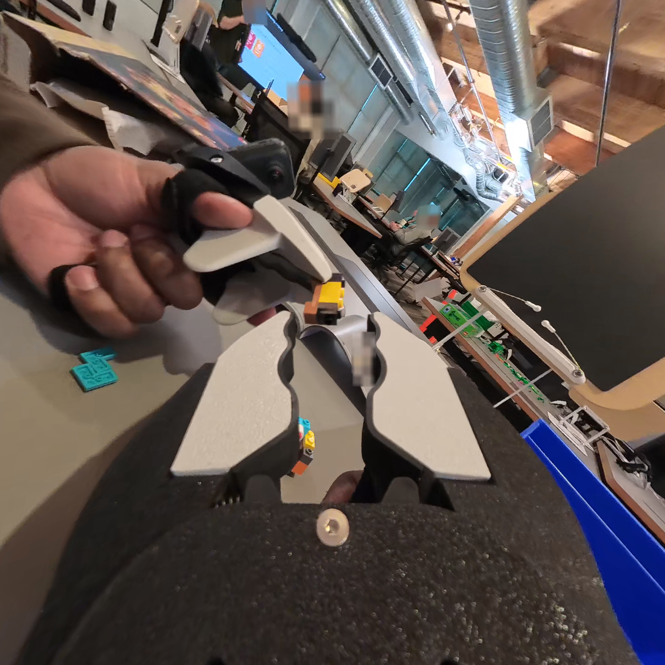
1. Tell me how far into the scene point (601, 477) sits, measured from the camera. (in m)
Point (601, 477) sits about 1.297 m away.
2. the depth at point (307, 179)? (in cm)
Maybe 229.1 cm.
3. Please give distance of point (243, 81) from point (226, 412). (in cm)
My estimate is 541.3 cm.
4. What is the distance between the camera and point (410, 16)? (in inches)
Maybe 149.6 in.
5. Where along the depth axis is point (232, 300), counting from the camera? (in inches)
I'd estimate 6.9 in.
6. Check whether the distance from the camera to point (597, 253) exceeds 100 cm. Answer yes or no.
no
